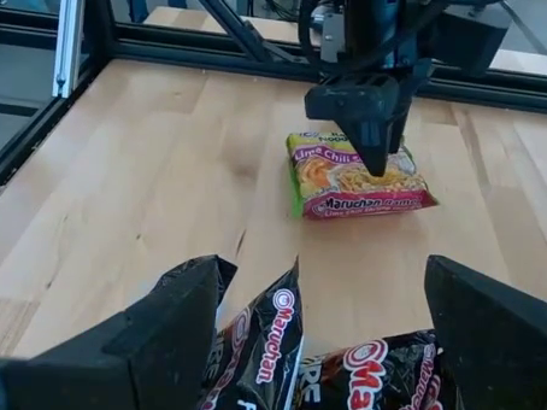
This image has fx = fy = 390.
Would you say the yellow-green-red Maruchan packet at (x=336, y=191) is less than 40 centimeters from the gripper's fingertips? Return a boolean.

True

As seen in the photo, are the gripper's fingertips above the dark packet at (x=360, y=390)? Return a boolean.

True.

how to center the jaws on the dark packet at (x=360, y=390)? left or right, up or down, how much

Right by 2.5 centimeters and down by 7.6 centimeters.

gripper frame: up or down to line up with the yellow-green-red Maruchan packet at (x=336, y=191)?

Down.

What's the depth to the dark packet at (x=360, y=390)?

17.1 centimeters.

